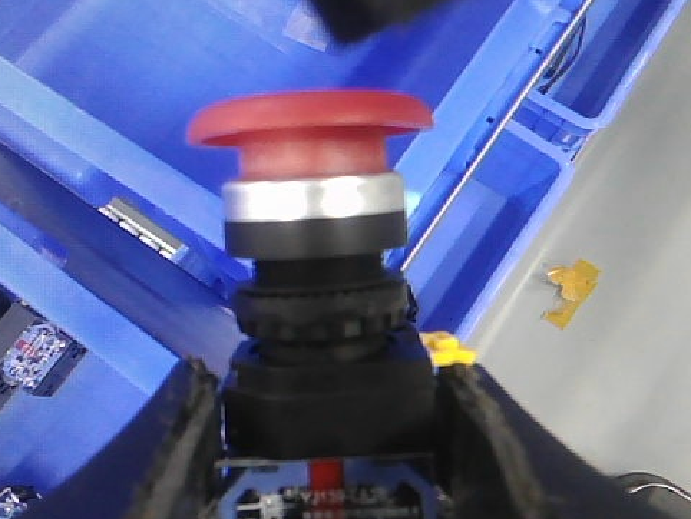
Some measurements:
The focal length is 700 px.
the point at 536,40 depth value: 29.0 centimeters
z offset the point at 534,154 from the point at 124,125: 51.6 centimeters
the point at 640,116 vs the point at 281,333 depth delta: 122.3 centimeters
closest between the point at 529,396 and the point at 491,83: the point at 491,83
